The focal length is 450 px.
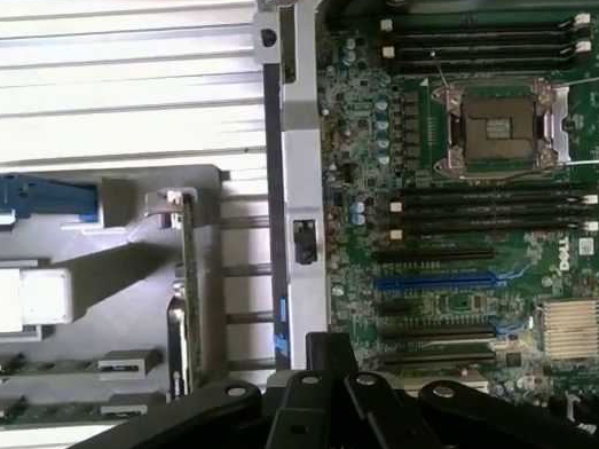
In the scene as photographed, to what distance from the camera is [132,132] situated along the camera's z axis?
14.55 inches

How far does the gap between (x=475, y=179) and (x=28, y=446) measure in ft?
1.412

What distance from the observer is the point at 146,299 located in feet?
1.198

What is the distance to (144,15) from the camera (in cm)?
36.5

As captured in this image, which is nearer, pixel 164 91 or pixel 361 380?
pixel 361 380

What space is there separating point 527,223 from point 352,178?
0.464 ft

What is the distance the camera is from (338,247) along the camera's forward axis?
0.354 m

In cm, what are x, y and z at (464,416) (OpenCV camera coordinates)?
(3.4, 4.0, 9.4)

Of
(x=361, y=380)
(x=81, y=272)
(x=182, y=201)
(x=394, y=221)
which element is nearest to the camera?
(x=361, y=380)

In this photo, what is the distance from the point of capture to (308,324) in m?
0.203

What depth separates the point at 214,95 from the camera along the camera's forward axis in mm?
368

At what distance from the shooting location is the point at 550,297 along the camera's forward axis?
14.11 inches

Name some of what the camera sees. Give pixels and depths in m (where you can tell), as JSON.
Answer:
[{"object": "silver square chip", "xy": [21, 301]}, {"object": "grey plastic holder", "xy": [112, 275], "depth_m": 0.290}, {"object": "ram", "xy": [57, 365], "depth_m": 0.359}]

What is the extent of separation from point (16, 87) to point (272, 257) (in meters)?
0.256

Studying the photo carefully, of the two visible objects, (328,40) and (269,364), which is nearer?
(328,40)

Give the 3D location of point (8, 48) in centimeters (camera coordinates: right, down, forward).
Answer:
(-24.3, -14.7, 36.5)

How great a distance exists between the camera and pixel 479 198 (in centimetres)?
35.1

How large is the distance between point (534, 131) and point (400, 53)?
121 mm
